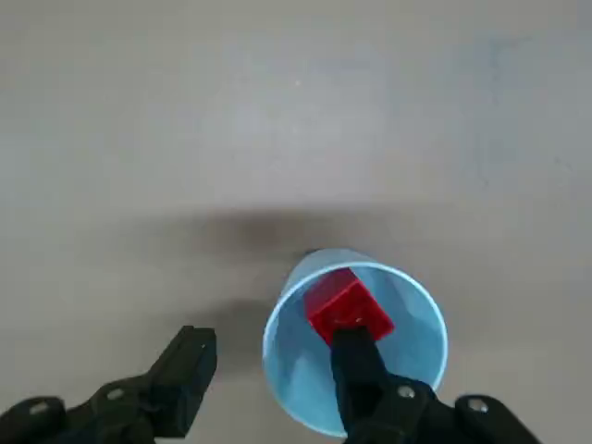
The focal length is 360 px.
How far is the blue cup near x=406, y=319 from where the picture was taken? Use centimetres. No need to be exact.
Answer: 18
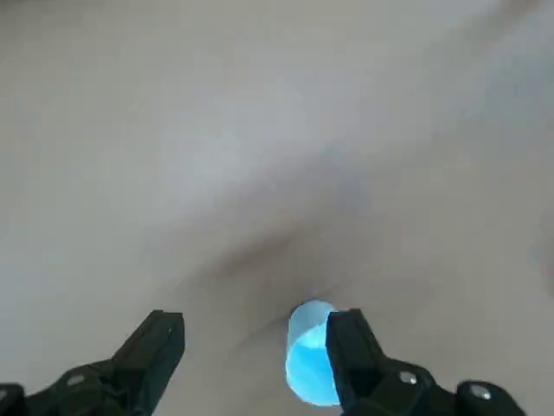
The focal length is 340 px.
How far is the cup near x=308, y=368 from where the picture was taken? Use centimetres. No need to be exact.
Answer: 33
